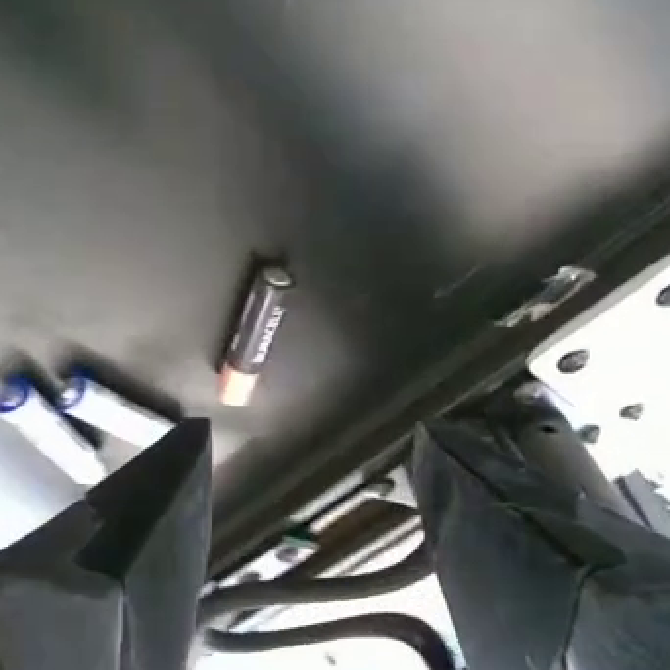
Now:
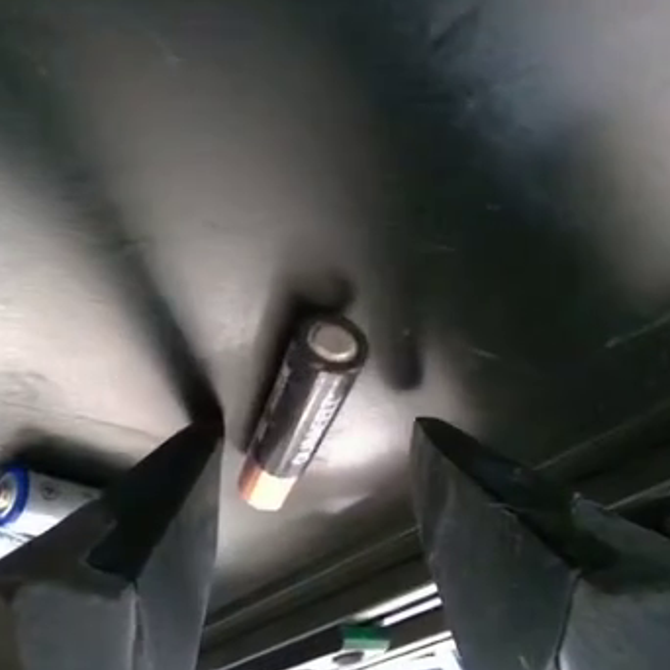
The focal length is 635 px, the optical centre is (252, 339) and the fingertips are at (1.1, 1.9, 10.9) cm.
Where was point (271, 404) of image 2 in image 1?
[241, 322]
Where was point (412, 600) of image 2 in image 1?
[331, 500]
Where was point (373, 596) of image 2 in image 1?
[302, 498]
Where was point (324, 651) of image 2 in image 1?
[268, 549]
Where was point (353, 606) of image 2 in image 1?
[288, 508]
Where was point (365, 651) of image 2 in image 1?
[298, 548]
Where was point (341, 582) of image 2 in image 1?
[282, 494]
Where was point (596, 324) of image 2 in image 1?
[427, 280]
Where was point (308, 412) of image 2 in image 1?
[262, 319]
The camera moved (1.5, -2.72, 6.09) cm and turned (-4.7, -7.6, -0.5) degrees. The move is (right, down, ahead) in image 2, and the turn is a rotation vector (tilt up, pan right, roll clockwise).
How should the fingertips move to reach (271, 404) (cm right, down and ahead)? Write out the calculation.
Same point in image 1: (241, 322)
Lens distortion: small
Without the rotation = (241, 322) rotated by (4.7, 7.6, 0.5) degrees = (326, 270)
Parallax in y = 270 − 404 = -134 px
Pixels from centre = 270 − 339 = -69 px
Depth = (focal length × move down − pixels from centre × move ahead) / parallax = (635 × (-2.72) − (-69) × 6.09) / (-134) = (-1727.2 − (-420.21)) / (-134) = -1306.99 / (-134) = 9.8 cm
Right of the camera = (x − centre x) × depth / focal length = (271 − 252) × 9.8 / 635 = 0.3 cm
Down from the camera = (y − centre y) × depth / focal length = (404 − 339) × 9.8 / 635 = 1.0 cm
Offset = (right, down, depth) − fingertips = (0.3, 1.0, 9.8) − (1.1, 1.9, 10.9) = (-0.8, -0.9, -1.1) cm
Between the fingers? maybe
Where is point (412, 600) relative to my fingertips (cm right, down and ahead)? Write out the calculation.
Same point in image 1: (331, 500)
Lens distortion: small
Without the rotation = (331, 500) rotated by (4.7, 7.6, 0.5) degrees = (415, 450)
Parallax in y = 450 − 600 = -150 px
Pixels from centre = 450 − 339 = 111 px
Depth = (focal length × move down − pixels from centre × move ahead) / parallax = (635 × (-2.72) − 111 × 6.09) / (-150) = (-1727.2 − 675.99) / (-150) = -2403.19 / (-150) = 16.0 cm
Right of the camera = (x − centre x) × depth / focal length = (412 − 252) × 16.0 / 635 = 4.0 cm
Down from the camera = (y − centre y) × depth / focal length = (600 − 339) × 16.0 / 635 = 6.6 cm
Offset = (right, down, depth) − fingertips = (4.0, 6.6, 16.0) − (1.1, 1.9, 10.9) = (2.9, 4.7, 5.1) cm
Between the fingers? no
